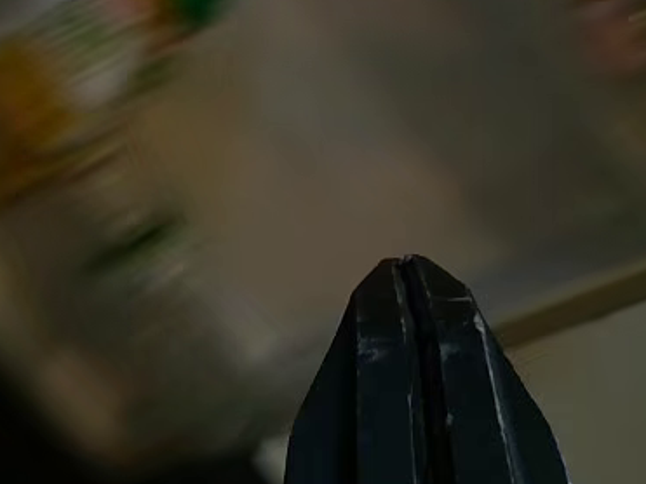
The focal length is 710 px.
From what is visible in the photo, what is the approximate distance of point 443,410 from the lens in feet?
0.250

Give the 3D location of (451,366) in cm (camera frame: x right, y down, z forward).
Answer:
(1.4, 1.4, 8.1)

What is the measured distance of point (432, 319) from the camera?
0.089 m

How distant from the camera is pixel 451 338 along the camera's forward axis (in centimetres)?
8.5

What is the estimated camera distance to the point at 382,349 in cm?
8.5

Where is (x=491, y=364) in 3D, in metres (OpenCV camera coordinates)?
(0.019, 0.014, 0.082)

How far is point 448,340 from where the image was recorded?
0.084m

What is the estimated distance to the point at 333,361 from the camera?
8.8cm

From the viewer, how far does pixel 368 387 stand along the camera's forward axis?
0.262 ft

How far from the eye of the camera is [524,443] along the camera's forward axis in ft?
0.243

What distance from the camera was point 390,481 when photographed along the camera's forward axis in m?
0.071
